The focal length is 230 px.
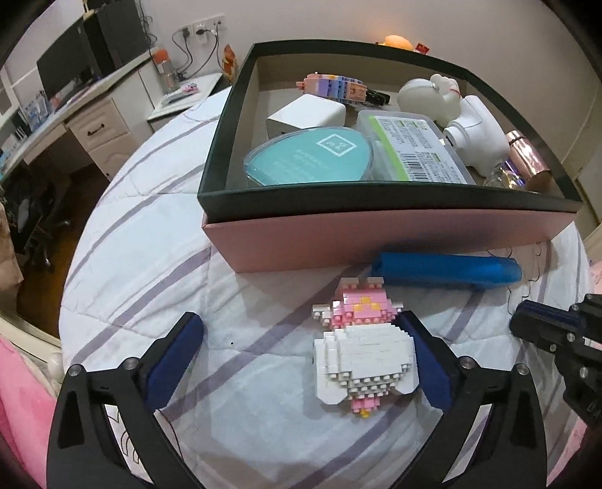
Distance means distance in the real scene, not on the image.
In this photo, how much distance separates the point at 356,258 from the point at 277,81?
221mm

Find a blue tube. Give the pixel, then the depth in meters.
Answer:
(448,269), 0.094 meters

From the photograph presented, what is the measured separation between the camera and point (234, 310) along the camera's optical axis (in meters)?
0.10

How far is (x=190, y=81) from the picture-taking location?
0.90 meters

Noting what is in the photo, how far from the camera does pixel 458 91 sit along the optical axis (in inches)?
5.20

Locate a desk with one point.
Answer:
(87, 113)

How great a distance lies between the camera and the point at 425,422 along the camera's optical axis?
2.86 inches

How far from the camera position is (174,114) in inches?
30.69

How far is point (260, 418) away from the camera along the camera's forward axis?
0.262 feet

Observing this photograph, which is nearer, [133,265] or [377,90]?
[133,265]

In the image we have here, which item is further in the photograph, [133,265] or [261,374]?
[133,265]

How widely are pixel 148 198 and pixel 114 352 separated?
0.354ft

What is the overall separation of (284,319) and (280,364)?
0.068ft

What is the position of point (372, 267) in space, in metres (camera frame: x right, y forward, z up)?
(0.038, 0.109, -0.010)

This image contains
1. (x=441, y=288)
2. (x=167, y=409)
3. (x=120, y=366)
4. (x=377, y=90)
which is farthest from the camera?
(x=377, y=90)

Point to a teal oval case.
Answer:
(309,156)

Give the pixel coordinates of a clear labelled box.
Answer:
[414,151]

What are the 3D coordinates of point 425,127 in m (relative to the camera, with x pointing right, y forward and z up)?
(0.084, 0.117, 0.077)

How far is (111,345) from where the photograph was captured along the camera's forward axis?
0.09 m

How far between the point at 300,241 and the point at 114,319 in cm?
11.7

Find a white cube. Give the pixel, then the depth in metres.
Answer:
[305, 115], 0.138 metres

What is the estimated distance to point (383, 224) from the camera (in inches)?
3.14

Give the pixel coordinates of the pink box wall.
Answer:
[376,241]
